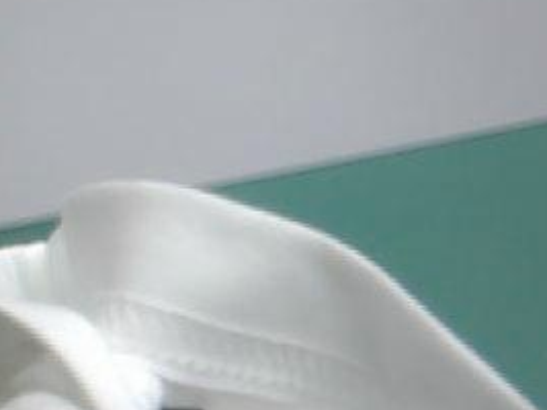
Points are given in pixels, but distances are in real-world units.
Give an estimate of the distance between the point at [416, 193] and the point at [535, 277]. Approx. 0.087 m.
Estimate the true distance between the point at [543, 365] and the point at [509, 171]. Approx. 0.140 m.
Estimate how far the point at [429, 156] lies from the point at [519, 271] in the physical scene. Approx. 0.096 m.
Depth estimate for the point at [509, 171], please. Approx. 0.682 m.
